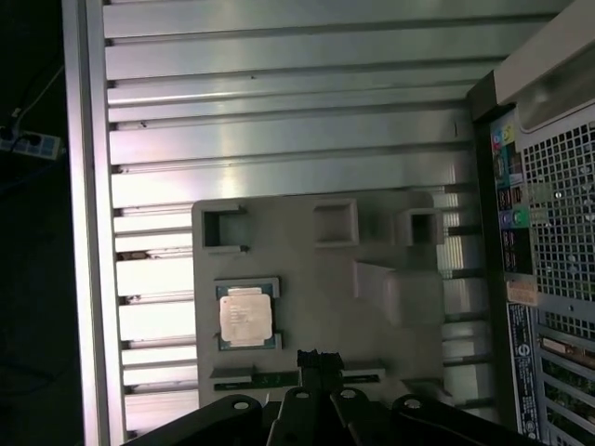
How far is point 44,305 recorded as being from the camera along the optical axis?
1.121 m

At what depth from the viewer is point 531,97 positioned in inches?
10.51

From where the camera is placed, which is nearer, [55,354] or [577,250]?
[577,250]

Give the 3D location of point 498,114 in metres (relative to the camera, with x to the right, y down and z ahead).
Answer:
(0.168, -0.094, 0.303)

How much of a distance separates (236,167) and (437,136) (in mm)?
189

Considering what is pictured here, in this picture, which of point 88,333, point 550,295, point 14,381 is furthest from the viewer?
point 14,381

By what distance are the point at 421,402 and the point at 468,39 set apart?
1.164 ft

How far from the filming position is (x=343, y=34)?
1.129 ft

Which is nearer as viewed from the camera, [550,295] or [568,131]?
[568,131]

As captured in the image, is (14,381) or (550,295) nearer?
(550,295)

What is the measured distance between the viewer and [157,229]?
333 mm

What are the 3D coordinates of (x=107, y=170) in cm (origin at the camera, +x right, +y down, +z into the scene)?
(-17.3, -5.2, 33.3)

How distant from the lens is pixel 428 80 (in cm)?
34.4

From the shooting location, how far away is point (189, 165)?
0.336m

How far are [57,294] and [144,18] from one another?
3.494 ft

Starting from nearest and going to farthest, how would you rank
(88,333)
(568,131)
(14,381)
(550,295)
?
(568,131), (550,295), (88,333), (14,381)

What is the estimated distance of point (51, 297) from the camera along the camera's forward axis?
1123 millimetres

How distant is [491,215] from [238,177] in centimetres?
22.8

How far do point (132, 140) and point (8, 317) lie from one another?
1.130m

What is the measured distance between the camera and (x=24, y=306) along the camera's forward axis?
3.670 ft

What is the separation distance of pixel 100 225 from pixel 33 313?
104.6 centimetres

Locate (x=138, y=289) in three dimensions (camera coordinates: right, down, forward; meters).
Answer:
(-0.143, 0.056, 0.330)

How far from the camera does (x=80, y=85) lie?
333 mm
